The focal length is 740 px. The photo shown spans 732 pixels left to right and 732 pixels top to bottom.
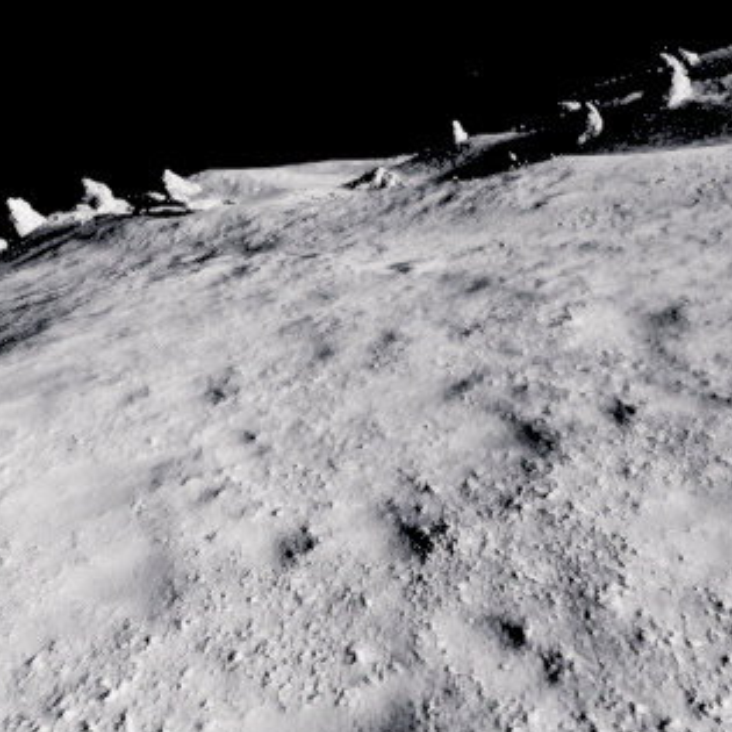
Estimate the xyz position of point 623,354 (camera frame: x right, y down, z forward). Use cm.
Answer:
(334, -9, 1022)

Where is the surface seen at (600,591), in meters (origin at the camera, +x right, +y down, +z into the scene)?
(1.71, 1.68, 5.52)

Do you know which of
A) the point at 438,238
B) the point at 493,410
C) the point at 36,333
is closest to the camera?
the point at 493,410

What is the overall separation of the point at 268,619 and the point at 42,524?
271 centimetres

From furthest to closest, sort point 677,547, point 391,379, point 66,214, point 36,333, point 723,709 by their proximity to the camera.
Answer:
point 66,214
point 36,333
point 391,379
point 677,547
point 723,709

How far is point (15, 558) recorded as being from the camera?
6.21 metres

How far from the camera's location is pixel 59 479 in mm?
7482

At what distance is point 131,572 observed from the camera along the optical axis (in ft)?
19.6

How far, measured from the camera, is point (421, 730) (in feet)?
14.4

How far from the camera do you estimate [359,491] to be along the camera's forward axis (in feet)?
23.6

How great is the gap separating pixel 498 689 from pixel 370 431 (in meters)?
4.08

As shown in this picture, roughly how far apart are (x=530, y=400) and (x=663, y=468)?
202 centimetres

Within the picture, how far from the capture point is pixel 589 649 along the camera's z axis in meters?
4.97

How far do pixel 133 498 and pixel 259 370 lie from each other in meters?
3.68

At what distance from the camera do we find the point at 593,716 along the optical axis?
4.44 metres

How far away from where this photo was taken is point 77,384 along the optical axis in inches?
398

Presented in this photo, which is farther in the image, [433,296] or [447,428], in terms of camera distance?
[433,296]

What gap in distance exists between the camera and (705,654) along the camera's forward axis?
16.0 feet

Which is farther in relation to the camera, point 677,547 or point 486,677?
point 677,547

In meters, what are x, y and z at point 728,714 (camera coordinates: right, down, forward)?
(2.13, 2.08, 4.42)

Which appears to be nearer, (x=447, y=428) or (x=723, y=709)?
(x=723, y=709)

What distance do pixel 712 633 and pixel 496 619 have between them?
1.40 m

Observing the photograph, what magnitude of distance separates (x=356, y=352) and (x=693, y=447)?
498cm
